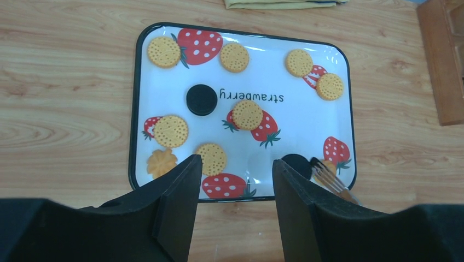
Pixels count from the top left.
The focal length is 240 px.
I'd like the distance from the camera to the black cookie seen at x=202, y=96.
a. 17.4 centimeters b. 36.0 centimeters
b.
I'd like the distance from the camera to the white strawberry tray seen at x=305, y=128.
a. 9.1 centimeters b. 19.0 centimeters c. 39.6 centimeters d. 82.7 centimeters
c.
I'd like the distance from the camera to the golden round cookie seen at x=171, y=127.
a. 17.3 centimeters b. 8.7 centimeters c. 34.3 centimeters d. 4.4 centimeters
c.
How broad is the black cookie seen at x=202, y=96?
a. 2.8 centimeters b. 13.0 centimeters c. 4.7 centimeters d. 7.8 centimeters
c.
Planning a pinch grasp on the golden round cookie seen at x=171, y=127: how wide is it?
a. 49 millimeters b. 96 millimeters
a.
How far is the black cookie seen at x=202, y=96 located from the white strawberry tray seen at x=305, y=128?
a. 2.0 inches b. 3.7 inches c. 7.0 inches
c.
